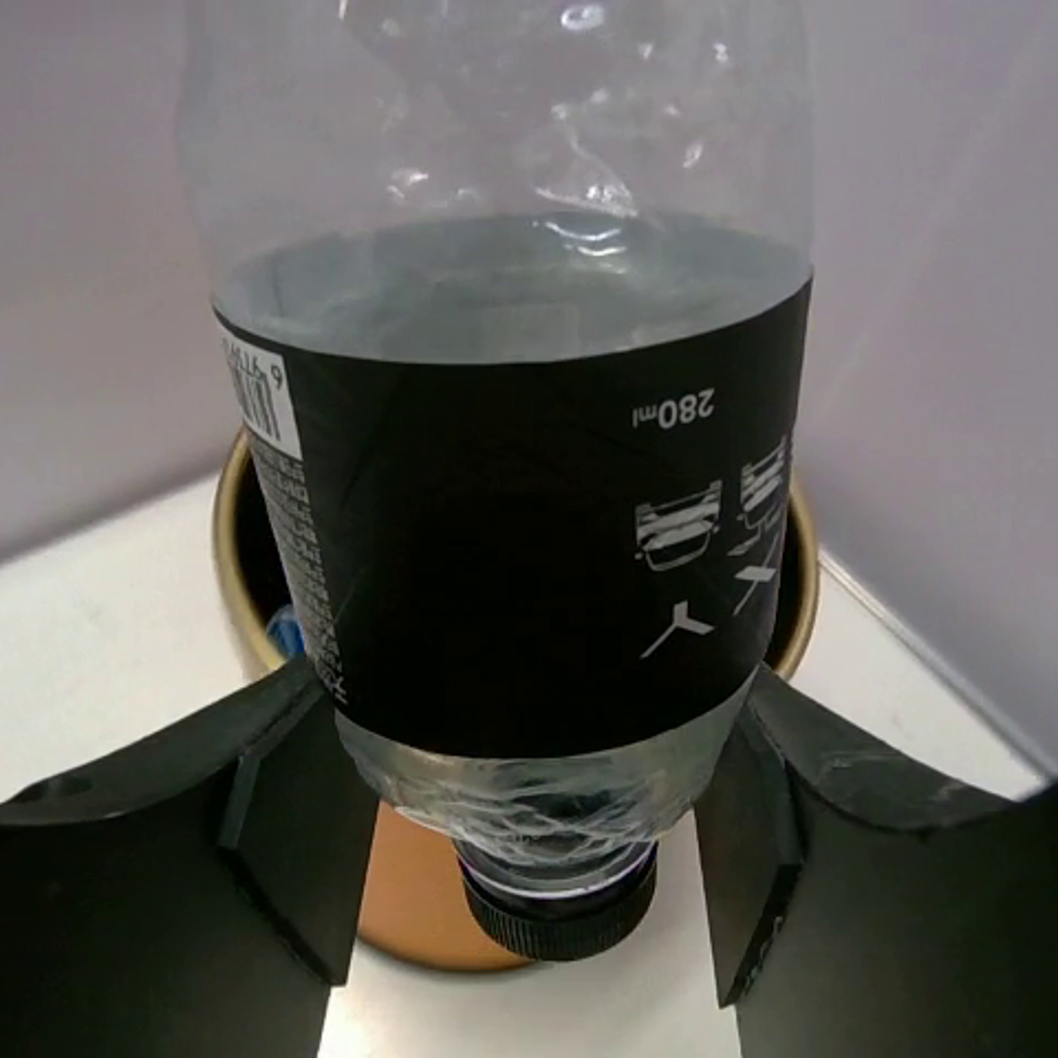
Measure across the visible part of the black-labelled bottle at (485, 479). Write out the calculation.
Physical size ≈ 5.6 cm
Endpoints: (261, 479), (787, 479)
Size in the image = 787 − 261 = 526 px
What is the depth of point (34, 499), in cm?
54.4
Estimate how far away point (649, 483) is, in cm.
8.0
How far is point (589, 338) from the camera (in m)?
0.07
